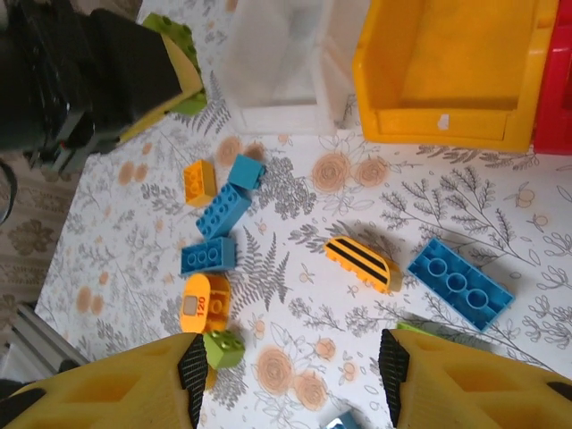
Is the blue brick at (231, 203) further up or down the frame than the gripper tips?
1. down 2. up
2
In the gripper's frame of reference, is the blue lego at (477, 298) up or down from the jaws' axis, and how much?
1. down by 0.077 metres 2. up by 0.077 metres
1
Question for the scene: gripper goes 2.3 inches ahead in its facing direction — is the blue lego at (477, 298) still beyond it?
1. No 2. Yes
2
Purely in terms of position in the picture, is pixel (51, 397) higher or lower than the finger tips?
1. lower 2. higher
1
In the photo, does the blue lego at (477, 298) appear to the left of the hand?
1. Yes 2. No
2
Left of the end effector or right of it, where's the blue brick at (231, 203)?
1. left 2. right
1
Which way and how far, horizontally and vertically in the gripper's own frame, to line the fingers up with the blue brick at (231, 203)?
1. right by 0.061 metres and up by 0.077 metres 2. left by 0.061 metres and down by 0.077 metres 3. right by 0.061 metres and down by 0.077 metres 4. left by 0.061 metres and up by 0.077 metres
2
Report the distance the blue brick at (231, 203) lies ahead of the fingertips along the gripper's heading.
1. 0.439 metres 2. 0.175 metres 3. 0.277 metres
3
